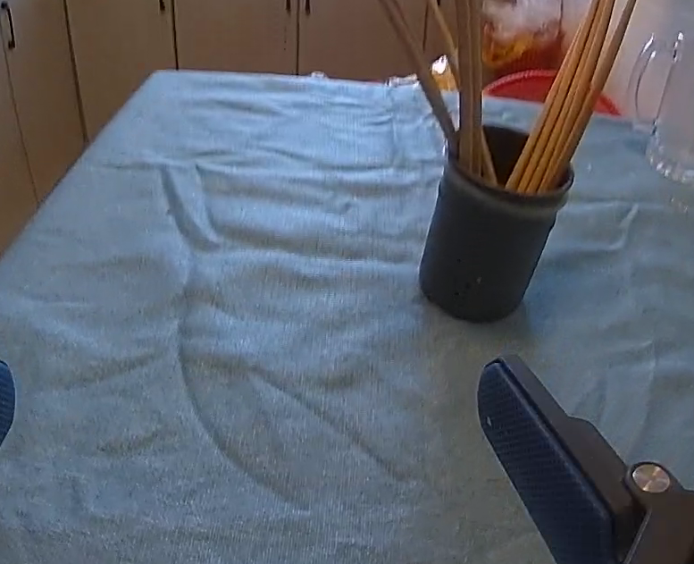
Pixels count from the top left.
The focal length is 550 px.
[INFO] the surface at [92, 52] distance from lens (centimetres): 145
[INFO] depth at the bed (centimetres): Not in view
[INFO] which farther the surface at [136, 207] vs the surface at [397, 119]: surface at [397, 119]
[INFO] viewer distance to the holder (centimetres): 31
